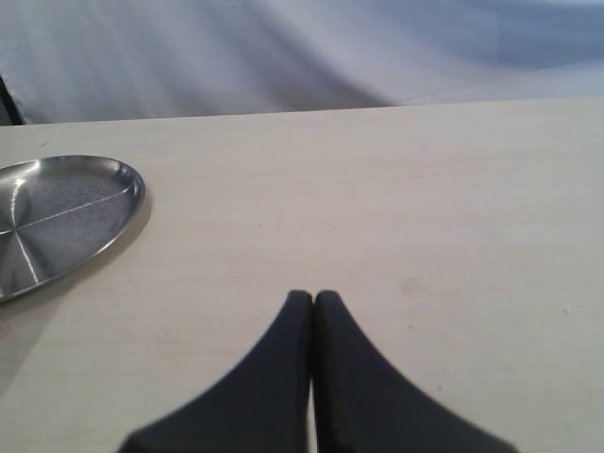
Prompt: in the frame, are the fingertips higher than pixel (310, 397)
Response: yes

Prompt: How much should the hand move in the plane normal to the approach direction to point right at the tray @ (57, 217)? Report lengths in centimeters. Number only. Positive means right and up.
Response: -23.3, -9.3

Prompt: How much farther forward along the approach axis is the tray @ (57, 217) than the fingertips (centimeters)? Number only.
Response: 32.3

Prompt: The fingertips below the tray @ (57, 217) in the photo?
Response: yes

